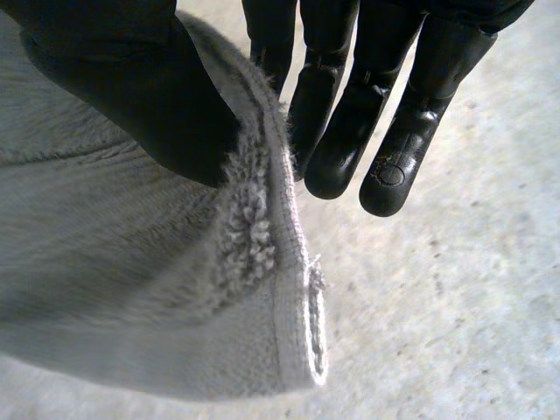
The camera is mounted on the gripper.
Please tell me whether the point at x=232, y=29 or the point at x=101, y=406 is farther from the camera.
the point at x=232, y=29
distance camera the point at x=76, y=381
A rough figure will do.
approximately 471 mm
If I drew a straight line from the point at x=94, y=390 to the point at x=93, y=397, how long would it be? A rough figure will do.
approximately 9 mm
